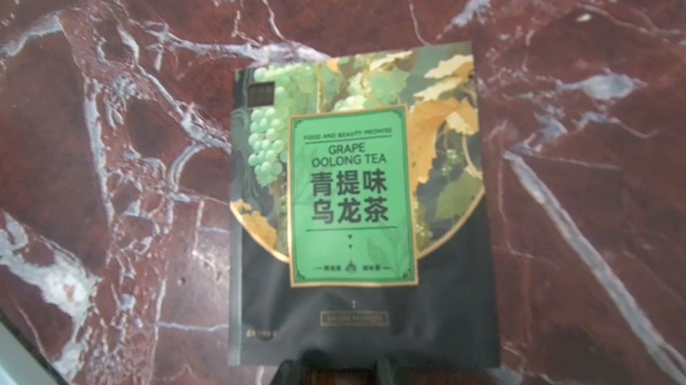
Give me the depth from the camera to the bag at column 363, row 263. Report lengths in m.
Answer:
0.100 meters
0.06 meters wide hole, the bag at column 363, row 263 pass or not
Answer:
No
